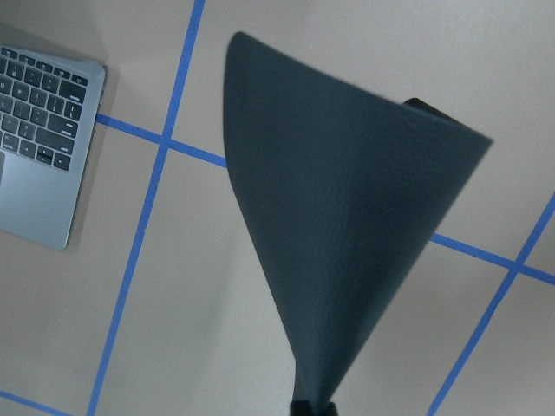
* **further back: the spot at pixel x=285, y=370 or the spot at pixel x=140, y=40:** The spot at pixel x=285, y=370.
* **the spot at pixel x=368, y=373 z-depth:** 0.471m.
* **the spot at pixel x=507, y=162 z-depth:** 0.395m.
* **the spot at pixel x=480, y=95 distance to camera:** 0.381m.
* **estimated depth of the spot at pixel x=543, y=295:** 0.429m.
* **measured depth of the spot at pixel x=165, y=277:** 0.459m.
